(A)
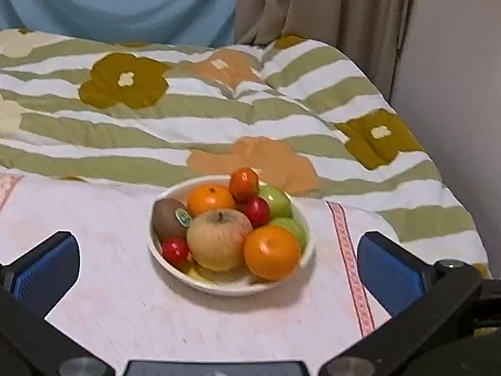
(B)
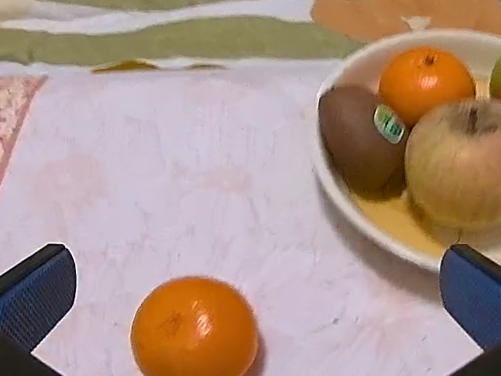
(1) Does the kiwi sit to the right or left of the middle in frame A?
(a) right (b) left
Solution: b
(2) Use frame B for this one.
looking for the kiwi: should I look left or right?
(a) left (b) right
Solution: b
